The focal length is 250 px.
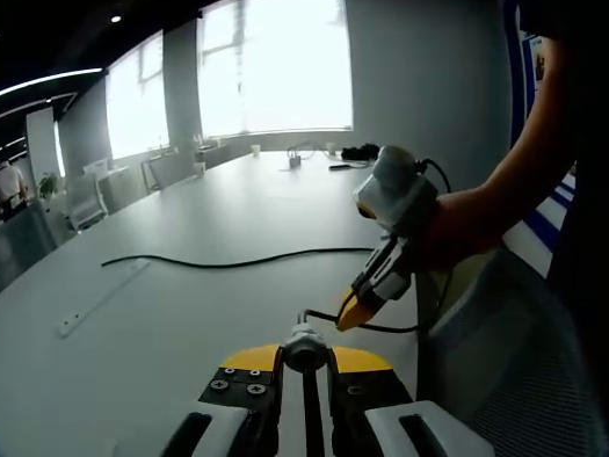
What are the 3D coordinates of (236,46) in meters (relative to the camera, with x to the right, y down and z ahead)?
(-0.805, -2.161, 2.246)

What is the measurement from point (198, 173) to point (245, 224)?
91.2 centimetres

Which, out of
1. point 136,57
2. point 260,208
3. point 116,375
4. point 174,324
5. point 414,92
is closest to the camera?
point 116,375

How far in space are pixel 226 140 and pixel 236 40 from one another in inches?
51.49

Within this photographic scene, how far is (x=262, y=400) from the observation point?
0.216ft

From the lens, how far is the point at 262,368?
8.7cm

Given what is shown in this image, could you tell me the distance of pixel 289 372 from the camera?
0.259 m

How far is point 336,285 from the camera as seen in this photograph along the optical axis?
16.38 inches

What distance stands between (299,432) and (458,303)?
0.799ft

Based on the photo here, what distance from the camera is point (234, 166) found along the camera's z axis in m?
1.541

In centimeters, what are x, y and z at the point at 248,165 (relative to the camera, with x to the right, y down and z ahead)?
(-36.4, -41.6, 154.7)

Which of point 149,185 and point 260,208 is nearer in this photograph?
point 260,208

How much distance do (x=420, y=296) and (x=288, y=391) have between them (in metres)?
0.288

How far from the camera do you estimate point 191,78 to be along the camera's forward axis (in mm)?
2549

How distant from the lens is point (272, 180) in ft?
3.649

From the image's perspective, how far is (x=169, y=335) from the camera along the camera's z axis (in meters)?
0.312

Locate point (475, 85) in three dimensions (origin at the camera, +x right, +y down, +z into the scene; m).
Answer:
(1.563, -1.338, 1.564)

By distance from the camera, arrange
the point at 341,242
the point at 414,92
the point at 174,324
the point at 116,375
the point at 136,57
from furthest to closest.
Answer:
the point at 136,57, the point at 414,92, the point at 341,242, the point at 174,324, the point at 116,375

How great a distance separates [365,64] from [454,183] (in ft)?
4.625

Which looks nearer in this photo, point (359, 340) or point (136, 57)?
point (359, 340)

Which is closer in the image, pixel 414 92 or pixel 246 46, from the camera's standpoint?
pixel 414 92

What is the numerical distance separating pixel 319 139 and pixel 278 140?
45.0 centimetres

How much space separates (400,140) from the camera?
207.4 centimetres
